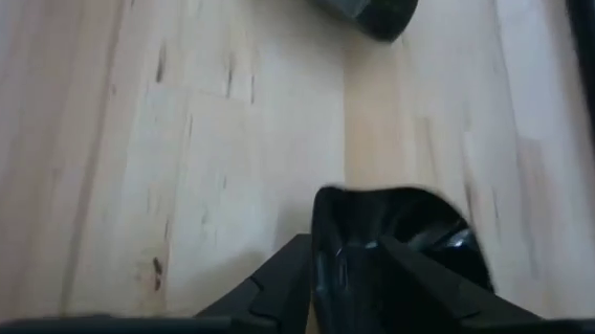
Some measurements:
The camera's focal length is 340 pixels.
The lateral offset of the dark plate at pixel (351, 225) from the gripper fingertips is 0.2 inches to the right.
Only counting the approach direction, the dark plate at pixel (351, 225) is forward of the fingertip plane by 0.8 inches.
